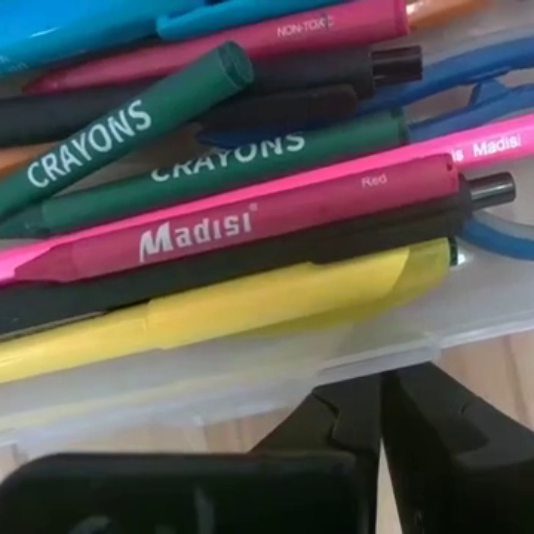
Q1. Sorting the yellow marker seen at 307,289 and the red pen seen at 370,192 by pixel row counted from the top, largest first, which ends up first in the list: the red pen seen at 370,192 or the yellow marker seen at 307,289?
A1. the yellow marker

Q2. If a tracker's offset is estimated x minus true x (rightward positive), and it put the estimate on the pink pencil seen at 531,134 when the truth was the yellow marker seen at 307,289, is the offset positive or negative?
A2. positive

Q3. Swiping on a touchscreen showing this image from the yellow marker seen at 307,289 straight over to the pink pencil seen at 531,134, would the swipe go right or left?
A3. right

